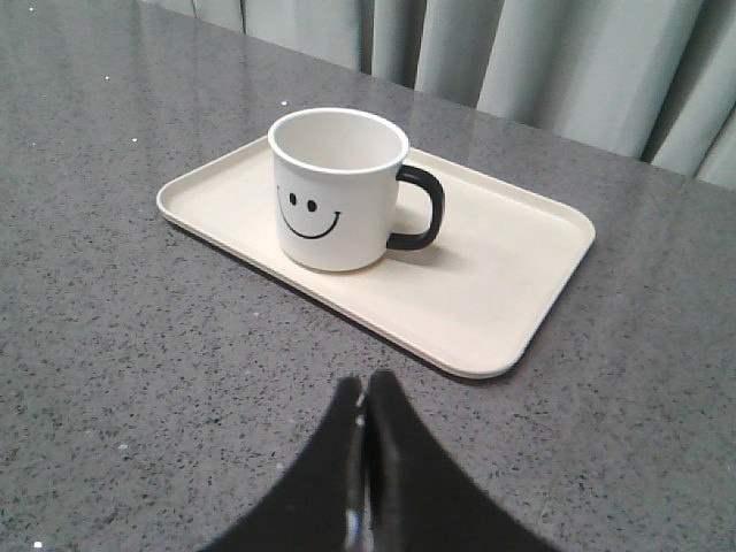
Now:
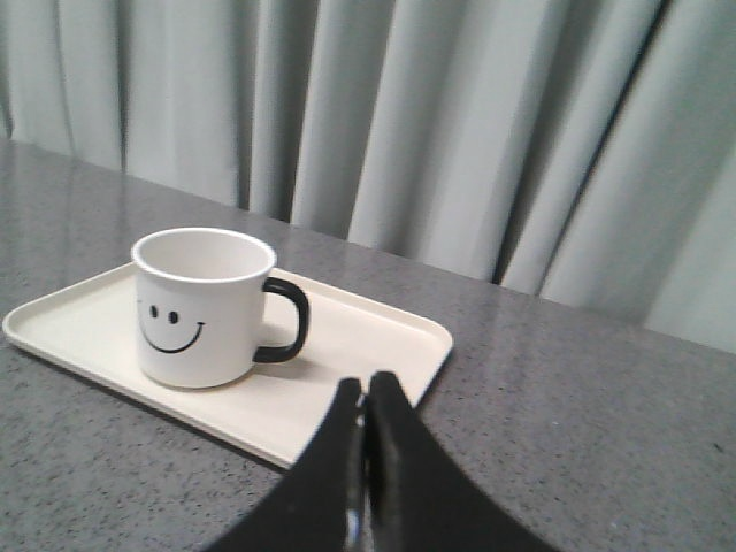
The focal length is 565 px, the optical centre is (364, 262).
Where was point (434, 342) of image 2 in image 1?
[574, 232]
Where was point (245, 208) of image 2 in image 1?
[367, 72]
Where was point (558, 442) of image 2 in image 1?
[708, 348]
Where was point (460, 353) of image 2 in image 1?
[602, 244]
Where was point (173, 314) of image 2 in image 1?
[311, 202]
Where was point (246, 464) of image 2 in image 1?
[384, 348]
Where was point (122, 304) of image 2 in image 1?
[259, 181]
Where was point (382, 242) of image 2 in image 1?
[515, 111]
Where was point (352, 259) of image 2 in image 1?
[482, 131]
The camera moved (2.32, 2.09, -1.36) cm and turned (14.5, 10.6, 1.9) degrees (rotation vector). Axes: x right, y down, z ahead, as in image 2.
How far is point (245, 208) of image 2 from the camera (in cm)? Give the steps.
Match in image 1: (367, 72)
Lens distortion: small
With the camera's turn undone = (367, 72) rotated by (-14.5, -10.6, -1.9) degrees = (260, 222)
Disparity in x = 260 - 245 = 15 px
Pixels from centre = 260 - 364 = -104 px
Depth = (focal length * move right - pixels from centre * move ahead) / disparity = (565 * 2.32 - (-104) * (-1.36)) / 15 = (1310.8 - 141.44) / 15 = 1169.36 / 15 = 78.0 cm
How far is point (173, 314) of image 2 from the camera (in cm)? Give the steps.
Match in image 1: (311, 202)
Lens distortion: small
With the camera's turn undone = (311, 202) rotated by (-14.5, -10.6, -1.9) degrees = (202, 350)
Disparity in y = 350 - 314 = 36 px
Pixels from centre = 350 - 262 = 88 px
Depth = (focal length * move down - pixels from centre * move ahead) / disparity = (565 * 2.09 - 88 * (-1.36)) / 36 = (1180.85 - (-119.68)) / 36 = 1300.53 / 36 = 36.1 cm
